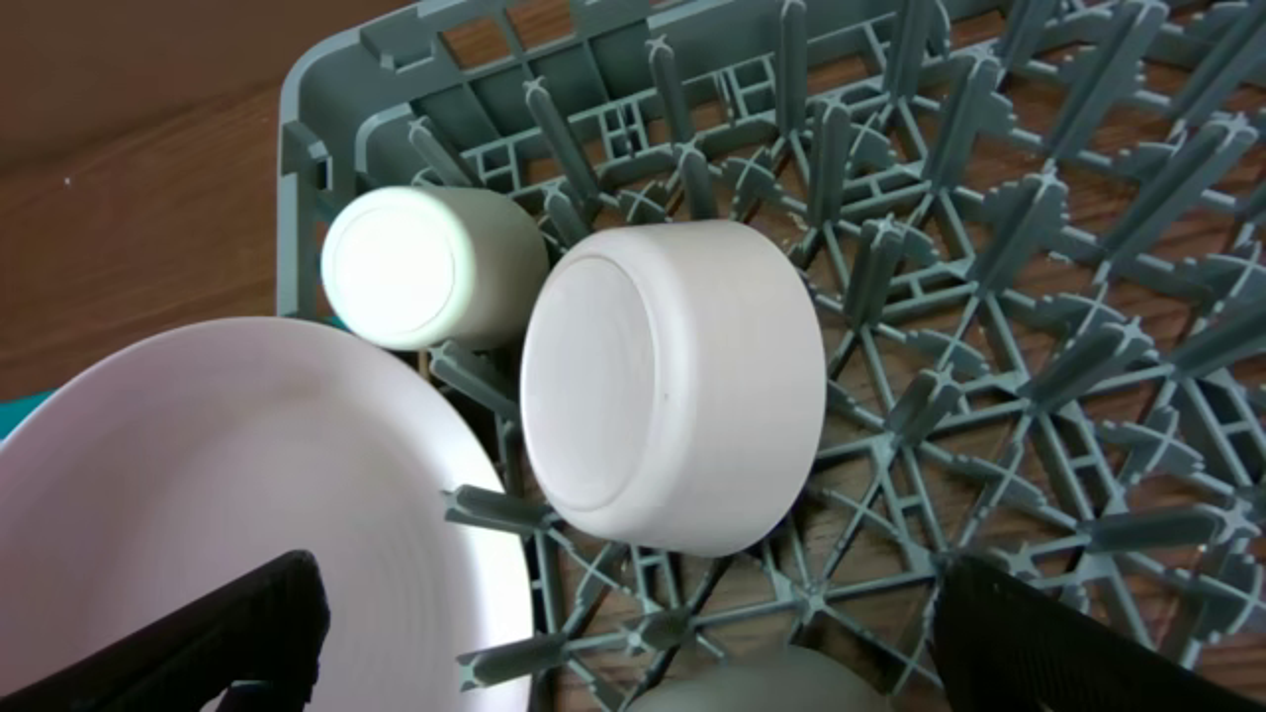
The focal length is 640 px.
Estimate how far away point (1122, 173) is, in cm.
26.7
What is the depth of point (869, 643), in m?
0.236
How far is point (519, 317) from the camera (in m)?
0.263
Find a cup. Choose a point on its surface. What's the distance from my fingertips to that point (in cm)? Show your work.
Where the fingertips would meet: at (625, 588), depth ≈ 9.5 cm
Cup: at (675, 378), depth ≈ 18.4 cm
Forward = object depth - fingertip depth = 18.4 - 9.5 = 8.9 cm
Right of the fingertips ≈ 1.4 cm
Down from the fingertips ≈ -2.7 cm
Distance = √(forward² + right² + down²) = √(8.9² + 1.4² + (-2.7)²) = 9.4 cm
